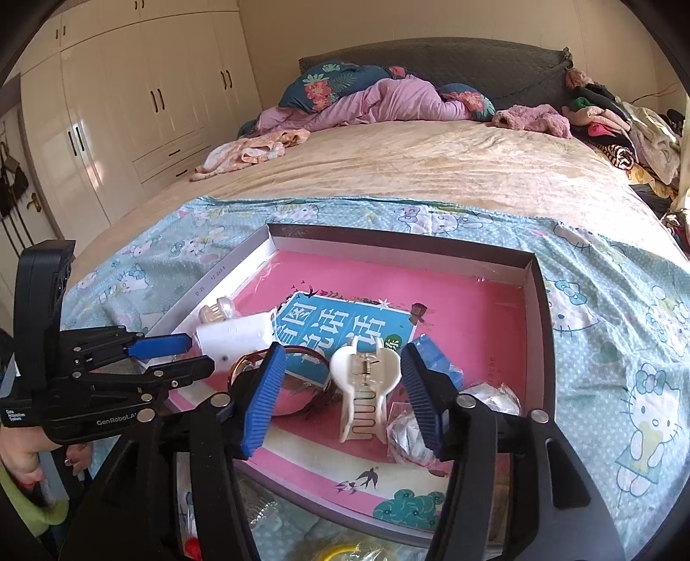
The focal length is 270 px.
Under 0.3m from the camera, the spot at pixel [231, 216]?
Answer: no
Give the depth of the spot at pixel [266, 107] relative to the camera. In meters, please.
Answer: about 2.341m
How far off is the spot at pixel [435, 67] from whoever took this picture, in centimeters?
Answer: about 127.0cm
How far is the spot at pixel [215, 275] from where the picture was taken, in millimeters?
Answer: about 258mm
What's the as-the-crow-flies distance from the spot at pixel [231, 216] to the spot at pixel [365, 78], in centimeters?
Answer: about 122.9cm
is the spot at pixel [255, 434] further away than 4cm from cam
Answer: yes
